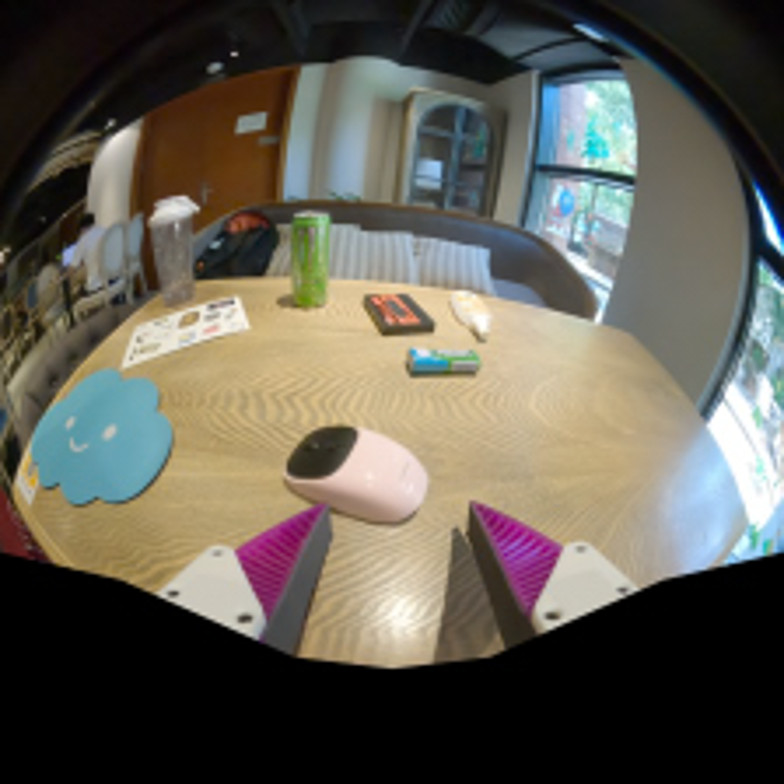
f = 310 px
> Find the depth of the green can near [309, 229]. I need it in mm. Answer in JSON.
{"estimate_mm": 383}
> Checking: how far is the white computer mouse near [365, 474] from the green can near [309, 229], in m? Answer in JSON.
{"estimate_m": 0.355}
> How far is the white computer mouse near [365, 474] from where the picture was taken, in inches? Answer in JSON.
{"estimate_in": 7.9}
